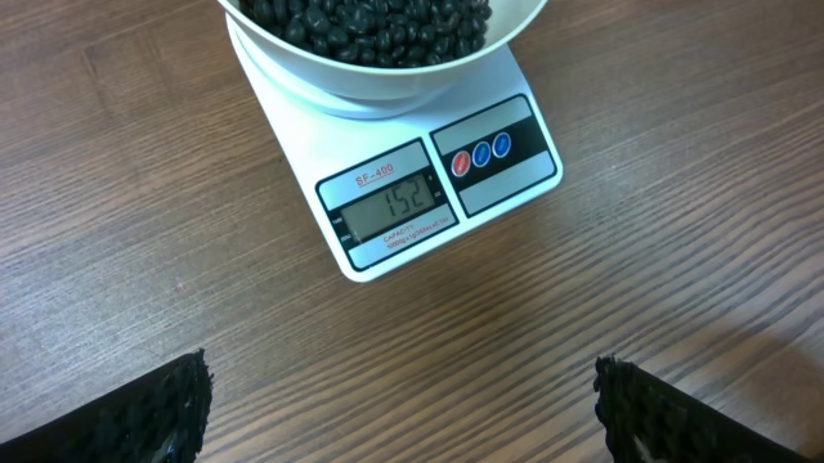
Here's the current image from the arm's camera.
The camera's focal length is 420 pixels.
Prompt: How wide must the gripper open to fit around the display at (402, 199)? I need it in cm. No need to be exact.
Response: About 2 centimeters.

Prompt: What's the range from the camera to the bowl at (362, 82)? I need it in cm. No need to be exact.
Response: About 17 centimeters.

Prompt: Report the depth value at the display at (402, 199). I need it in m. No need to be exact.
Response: About 0.24 meters.

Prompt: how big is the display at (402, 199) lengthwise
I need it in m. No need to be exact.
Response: About 0.05 meters.

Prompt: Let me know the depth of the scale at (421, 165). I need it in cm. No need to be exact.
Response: About 24 centimeters.

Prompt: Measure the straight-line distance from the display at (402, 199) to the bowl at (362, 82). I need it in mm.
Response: About 82 millimeters.

